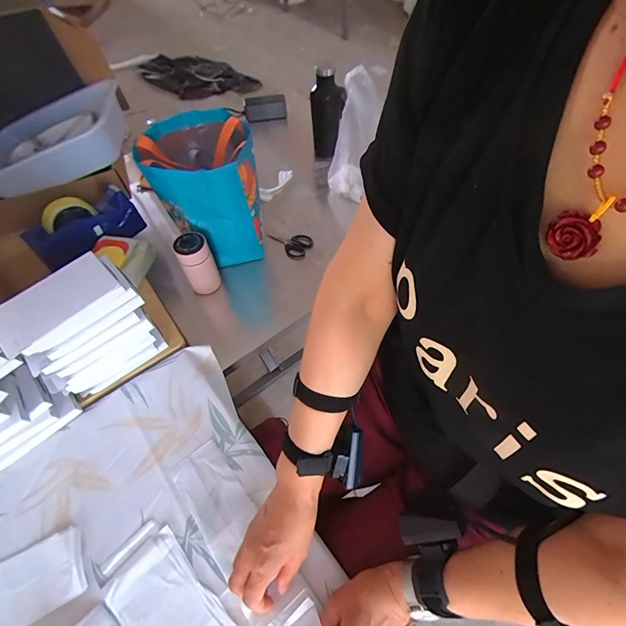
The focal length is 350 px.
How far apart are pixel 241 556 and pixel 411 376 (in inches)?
11.18

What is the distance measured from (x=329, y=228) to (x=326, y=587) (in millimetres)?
711

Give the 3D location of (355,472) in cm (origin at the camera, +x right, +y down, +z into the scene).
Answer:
(5.0, 18.8, 41.4)

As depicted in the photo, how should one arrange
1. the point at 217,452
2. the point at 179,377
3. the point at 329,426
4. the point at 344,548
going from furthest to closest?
the point at 179,377 > the point at 217,452 > the point at 344,548 > the point at 329,426

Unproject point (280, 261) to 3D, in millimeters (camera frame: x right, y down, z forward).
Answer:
(-76, -121, 818)

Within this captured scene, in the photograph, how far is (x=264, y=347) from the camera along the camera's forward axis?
2.312ft

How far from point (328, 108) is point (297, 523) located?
94.9 centimetres

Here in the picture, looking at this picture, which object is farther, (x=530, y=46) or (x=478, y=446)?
(x=478, y=446)

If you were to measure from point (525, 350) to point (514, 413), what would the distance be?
4.8 centimetres

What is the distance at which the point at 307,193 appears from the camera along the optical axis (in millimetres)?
976

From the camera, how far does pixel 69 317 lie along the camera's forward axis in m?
0.463

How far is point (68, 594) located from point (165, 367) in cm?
31.6

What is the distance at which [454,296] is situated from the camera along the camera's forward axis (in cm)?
24.7

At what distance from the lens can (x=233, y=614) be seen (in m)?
0.433

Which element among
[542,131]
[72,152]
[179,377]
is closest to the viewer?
[542,131]

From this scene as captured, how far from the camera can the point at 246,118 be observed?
1148mm

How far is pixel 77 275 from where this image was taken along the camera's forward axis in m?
0.486

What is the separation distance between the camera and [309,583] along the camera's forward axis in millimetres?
431

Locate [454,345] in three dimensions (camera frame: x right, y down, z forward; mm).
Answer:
(108, 25, 268)

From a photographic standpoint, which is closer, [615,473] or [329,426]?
[615,473]

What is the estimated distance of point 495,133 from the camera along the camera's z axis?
0.644 feet

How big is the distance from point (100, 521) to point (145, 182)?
0.883 meters

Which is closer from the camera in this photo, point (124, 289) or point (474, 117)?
point (474, 117)
